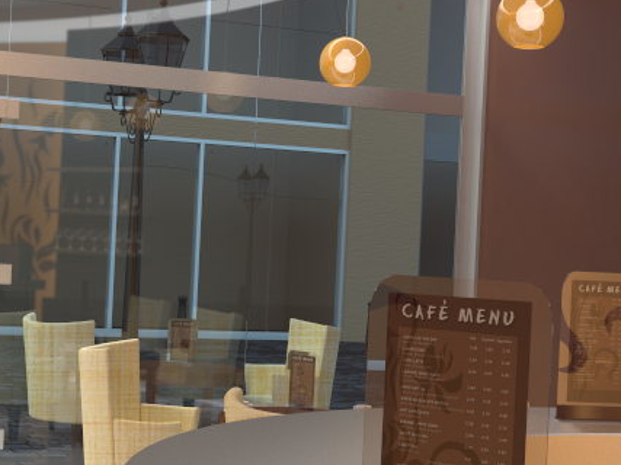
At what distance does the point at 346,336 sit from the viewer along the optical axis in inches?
341

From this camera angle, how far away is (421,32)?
8889mm

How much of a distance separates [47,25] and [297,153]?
1842 mm

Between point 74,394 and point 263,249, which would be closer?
point 74,394

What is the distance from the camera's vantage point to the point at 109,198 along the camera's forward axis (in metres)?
7.93

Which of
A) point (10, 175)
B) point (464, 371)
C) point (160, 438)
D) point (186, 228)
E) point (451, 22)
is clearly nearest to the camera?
point (464, 371)

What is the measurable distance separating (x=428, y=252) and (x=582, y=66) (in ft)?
5.47

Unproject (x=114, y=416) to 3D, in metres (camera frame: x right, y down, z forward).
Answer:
(-0.95, 0.89, 6.17)

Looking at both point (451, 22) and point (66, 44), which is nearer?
point (66, 44)

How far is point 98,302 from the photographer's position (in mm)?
7903

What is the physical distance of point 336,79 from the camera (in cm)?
749

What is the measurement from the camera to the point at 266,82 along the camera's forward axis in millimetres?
8383

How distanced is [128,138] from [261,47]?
109 centimetres

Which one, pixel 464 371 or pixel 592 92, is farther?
pixel 592 92

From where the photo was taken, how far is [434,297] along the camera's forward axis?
171cm

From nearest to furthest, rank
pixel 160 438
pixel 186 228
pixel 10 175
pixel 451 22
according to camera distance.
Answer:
pixel 160 438
pixel 10 175
pixel 186 228
pixel 451 22

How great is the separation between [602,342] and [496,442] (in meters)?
2.14

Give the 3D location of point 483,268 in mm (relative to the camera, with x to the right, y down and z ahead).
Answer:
(1170, 243, 8944)

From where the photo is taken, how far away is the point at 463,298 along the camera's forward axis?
169 centimetres

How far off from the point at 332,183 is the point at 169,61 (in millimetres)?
1376

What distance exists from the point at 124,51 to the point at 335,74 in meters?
1.40

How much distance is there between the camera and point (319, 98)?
8.55 m

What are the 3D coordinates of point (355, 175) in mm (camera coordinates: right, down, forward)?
(295, -384, 8682)
